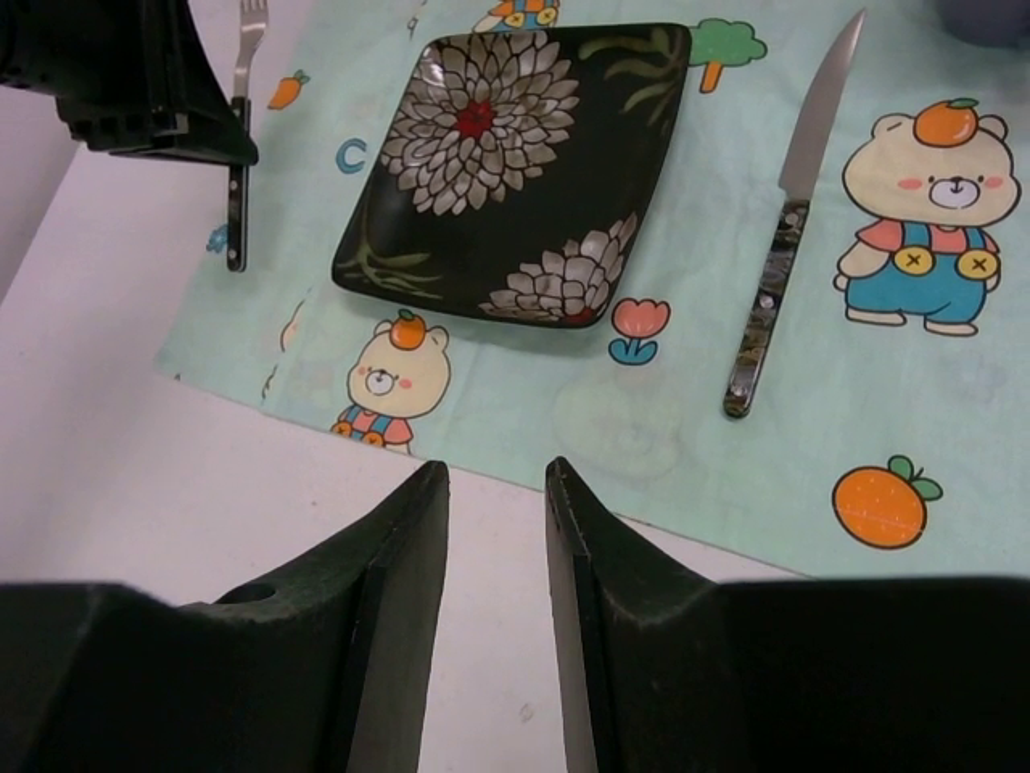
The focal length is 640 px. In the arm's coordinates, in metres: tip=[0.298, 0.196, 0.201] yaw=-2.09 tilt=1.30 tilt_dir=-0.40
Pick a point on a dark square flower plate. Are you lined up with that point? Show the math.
Dark square flower plate: pixel (506, 197)
Spot straight below the gripper: (660, 566)
Error right in the image ≈ -0.069 m
Error up in the image ≈ 0.221 m
Image right, in the arm's axes = (cos(yaw), sin(yaw)) = (cos(-2.09), sin(-2.09)) = (-0.496, -0.868)
Image up, in the arm's axes = (-sin(yaw), cos(yaw)) = (0.868, -0.496)
Move = error right * image right + error up * image up = -0.069 * (-0.496, -0.868) + 0.221 * (0.868, -0.496) = (0.226, -0.050) m
Target = tip + move = (0.298, 0.196) + (0.226, -0.050) = (0.524, 0.146) m
Length of the move = sqrt(0.226^2 + (-0.050)^2) = 0.231 m
Lined up (within 0.02 m)? 0.231 >= 0.02, so no
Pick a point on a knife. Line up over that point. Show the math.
Knife: pixel (807, 152)
Spot straight below the gripper: (660, 566)
Error right in the image ≈ 0.099 m
Error up in the image ≈ 0.200 m
Image right, in the arm's axes = (cos(yaw), sin(yaw)) = (cos(-2.09), sin(-2.09)) = (-0.496, -0.868)
Image up, in the arm's axes = (-sin(yaw), cos(yaw)) = (0.868, -0.496)
Move = error right * image right + error up * image up = 0.099 * (-0.496, -0.868) + 0.200 * (0.868, -0.496) = (0.124, -0.185) m
Target = tip + move = (0.298, 0.196) + (0.124, -0.185) = (0.422, 0.011) m
Length of the move = sqrt(0.124^2 + (-0.185)^2) = 0.223 m
Lined up before the move (within 0.02 m)? 0.223 >= 0.02, so no
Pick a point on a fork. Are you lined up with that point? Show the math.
Fork: pixel (234, 258)
Spot straight below the gripper: (660, 566)
Error right in the image ≈ -0.270 m
Error up in the image ≈ 0.221 m
Image right, in the arm's axes = (cos(yaw), sin(yaw)) = (cos(-2.09), sin(-2.09)) = (-0.496, -0.868)
Image up, in the arm's axes = (-sin(yaw), cos(yaw)) = (0.868, -0.496)
Move = error right * image right + error up * image up = -0.270 * (-0.496, -0.868) + 0.221 * (0.868, -0.496) = (0.326, 0.125) m
Target = tip + move = (0.298, 0.196) + (0.326, 0.125) = (0.624, 0.321) m
Length of the move = sqrt(0.326^2 + 0.125^2) = 0.349 m
Lined up (within 0.02 m)? 0.349 >= 0.02, so no
